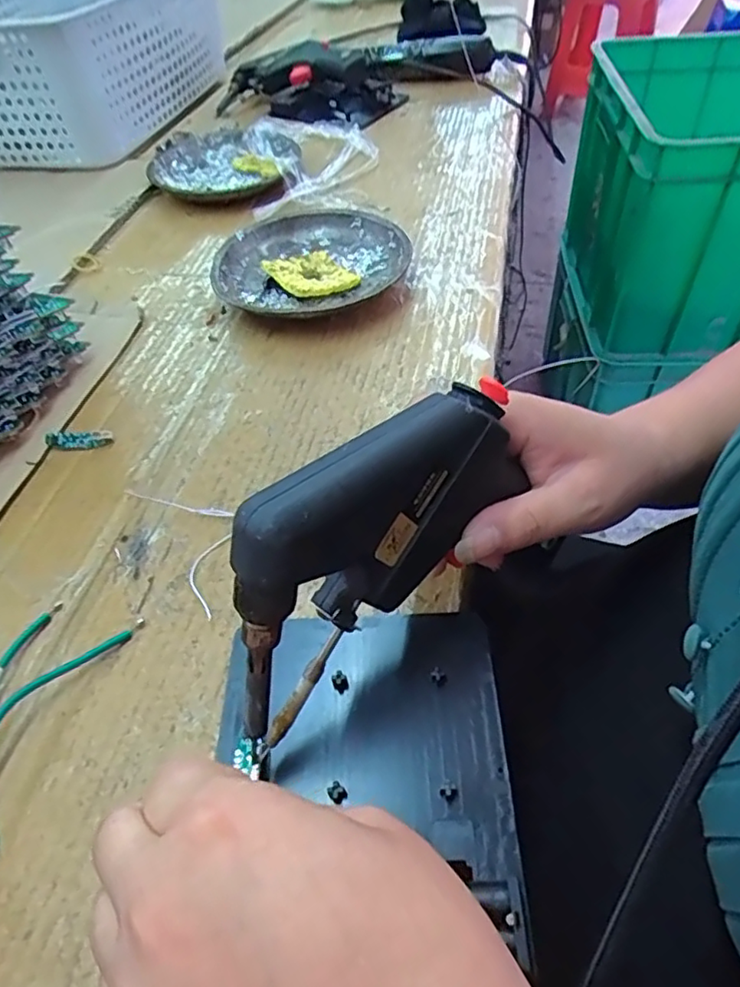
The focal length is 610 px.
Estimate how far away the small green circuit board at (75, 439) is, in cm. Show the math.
Opposite edges: (44, 440), (114, 440)
Real span ≈ 4.2 cm
Span in pixels = 114 − 44 = 70 px
Distance = focal length × real span / span in pixels = 610 × 4.2 / 70 = 36.6 cm
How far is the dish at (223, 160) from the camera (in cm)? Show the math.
Opposite edges: (147, 165), (298, 164)
Real span ≈ 15.8 cm
Span in pixels = √((298 − 147)² + (165 − 164)²) = 151 px
Distance = focal length × real span / span in pixels = 610 × 15.8 / 151 = 63.8 cm
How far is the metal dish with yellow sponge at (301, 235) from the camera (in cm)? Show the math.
Opposite edges: (210, 281), (412, 248)
Real span ≈ 16.1 cm
Span in pixels = √((412 − 210)² + (281 − 248)²) = 205 px
Distance = focal length × real span / span in pixels = 610 × 16.1 / 205 = 47.9 cm
